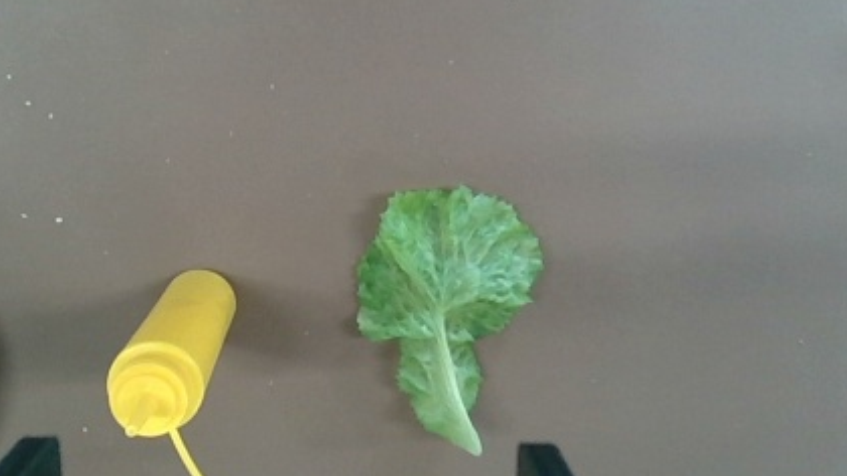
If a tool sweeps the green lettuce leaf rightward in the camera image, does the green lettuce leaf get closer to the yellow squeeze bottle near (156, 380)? no
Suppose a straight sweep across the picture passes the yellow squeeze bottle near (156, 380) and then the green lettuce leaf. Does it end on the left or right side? right
